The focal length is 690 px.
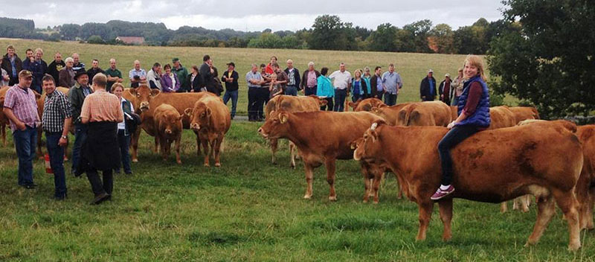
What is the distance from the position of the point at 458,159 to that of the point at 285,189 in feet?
19.0

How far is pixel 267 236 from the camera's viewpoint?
9.21 meters

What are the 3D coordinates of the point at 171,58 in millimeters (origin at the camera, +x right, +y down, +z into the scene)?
(-10691, -6149, 58094)

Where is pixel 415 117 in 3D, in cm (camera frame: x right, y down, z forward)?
(278, -31, 1616)

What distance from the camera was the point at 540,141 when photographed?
327 inches

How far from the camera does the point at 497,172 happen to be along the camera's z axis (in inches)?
333

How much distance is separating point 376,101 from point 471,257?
35.5ft

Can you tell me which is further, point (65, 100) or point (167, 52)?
point (167, 52)

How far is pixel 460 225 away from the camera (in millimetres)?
10141

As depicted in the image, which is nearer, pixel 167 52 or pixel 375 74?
pixel 375 74

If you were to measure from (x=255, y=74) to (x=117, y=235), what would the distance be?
15.4m

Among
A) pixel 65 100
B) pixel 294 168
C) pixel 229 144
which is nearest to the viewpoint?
pixel 65 100

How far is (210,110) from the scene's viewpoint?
16859 millimetres

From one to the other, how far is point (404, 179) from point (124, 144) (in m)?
7.68

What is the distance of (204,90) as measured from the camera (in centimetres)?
2220

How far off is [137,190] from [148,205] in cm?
159

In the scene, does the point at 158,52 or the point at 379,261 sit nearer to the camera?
the point at 379,261

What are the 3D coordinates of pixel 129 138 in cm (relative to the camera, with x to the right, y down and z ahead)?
(-403, 19, 1647)

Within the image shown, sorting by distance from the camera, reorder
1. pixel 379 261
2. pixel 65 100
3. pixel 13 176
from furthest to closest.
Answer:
pixel 13 176
pixel 65 100
pixel 379 261

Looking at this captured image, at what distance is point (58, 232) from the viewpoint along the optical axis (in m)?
9.40

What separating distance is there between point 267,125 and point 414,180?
4.74 metres

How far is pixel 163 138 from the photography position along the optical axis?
17016mm

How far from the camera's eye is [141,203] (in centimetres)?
1174
